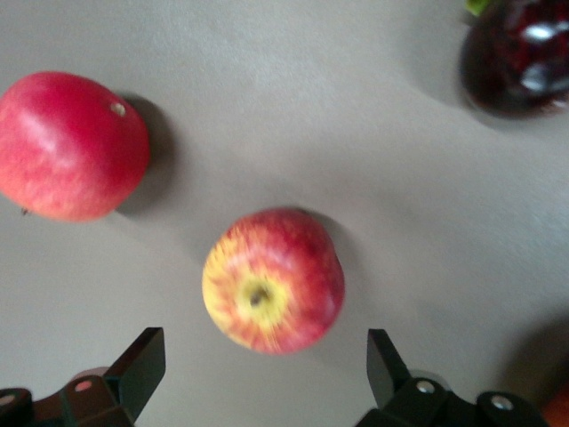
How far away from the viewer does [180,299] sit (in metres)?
0.248

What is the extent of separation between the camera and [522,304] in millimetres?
203

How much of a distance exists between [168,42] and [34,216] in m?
0.165

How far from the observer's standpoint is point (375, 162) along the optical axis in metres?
0.200

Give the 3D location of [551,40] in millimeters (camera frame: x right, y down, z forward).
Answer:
(99, -66, 129)

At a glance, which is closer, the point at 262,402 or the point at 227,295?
the point at 227,295

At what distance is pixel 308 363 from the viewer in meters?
0.241

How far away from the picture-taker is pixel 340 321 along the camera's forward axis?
229mm

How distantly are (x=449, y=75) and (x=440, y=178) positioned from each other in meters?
0.055

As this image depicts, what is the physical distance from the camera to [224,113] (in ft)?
0.684

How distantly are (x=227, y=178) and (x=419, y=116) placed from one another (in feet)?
0.390

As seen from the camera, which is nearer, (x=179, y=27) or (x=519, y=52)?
(x=519, y=52)

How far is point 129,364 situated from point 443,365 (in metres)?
0.193

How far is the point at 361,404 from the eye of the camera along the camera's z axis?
24.1cm

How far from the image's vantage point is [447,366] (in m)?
0.222

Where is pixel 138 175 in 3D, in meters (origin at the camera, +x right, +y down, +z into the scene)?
(-0.084, -0.024, 0.194)

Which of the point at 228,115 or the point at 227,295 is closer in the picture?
the point at 227,295
